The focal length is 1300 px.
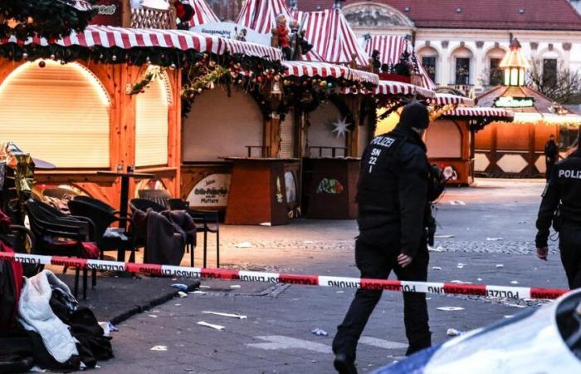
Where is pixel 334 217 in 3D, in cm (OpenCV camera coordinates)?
(83, 56, 2414)

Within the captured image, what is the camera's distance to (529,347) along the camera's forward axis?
3580 mm

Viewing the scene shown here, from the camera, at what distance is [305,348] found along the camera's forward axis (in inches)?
360

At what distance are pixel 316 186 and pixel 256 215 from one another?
3.01m

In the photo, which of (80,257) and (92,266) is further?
(80,257)

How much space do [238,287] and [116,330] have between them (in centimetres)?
322

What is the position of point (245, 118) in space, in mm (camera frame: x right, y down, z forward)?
(-791, -1198, 22719)

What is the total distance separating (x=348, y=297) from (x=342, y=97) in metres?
15.5

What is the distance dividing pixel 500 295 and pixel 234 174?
14055 mm

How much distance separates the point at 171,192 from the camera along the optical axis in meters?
18.6

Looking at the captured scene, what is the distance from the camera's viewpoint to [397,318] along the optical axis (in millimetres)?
10758

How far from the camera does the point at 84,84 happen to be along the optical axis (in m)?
16.6

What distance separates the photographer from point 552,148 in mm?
44812

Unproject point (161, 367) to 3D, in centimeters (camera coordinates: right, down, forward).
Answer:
(-83, 116, 833)

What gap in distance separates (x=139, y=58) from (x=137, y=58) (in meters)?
0.02

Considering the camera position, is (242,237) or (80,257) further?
(242,237)

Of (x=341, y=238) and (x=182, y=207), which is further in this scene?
(x=341, y=238)

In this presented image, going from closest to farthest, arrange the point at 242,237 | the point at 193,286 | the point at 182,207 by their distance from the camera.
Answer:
the point at 193,286 < the point at 182,207 < the point at 242,237

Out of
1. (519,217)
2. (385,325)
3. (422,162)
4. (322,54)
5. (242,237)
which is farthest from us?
(322,54)

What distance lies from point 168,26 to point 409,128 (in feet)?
31.9

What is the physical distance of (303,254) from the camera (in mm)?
16641

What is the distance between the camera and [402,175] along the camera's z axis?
7836 millimetres

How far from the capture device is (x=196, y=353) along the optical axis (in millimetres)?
8867
